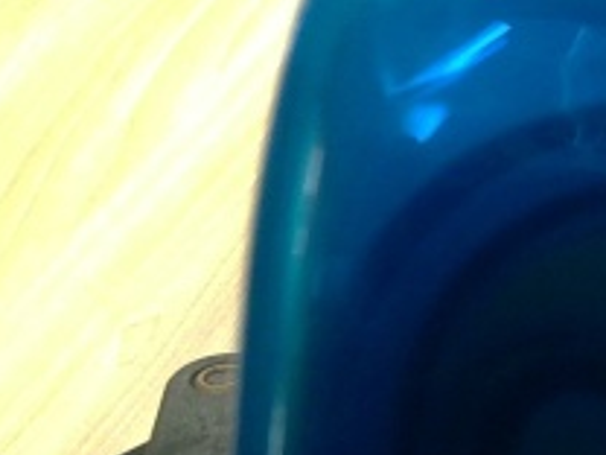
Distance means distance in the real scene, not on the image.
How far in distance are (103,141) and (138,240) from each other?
0.043 metres

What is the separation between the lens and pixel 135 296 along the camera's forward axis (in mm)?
244

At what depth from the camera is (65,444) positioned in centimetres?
23.7

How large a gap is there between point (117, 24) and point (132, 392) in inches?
5.71

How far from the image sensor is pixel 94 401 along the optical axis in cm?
23.8

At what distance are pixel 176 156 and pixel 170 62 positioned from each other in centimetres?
3.9

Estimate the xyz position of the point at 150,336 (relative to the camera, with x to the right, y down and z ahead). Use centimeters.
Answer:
(-5.3, 3.9, 23.8)

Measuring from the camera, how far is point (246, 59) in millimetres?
256

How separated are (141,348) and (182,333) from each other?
0.051ft

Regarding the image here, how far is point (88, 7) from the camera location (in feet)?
0.920

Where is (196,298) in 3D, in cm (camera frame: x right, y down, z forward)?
(-3.7, 2.6, 23.7)

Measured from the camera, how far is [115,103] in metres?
0.266

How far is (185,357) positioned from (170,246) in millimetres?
41

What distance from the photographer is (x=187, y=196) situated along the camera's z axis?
0.814 ft

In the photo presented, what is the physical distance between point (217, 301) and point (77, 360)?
0.179ft

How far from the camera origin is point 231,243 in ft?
0.784

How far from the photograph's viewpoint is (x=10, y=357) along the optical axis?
25.0 centimetres

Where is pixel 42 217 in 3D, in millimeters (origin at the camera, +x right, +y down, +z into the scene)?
(-96, -3, 261)
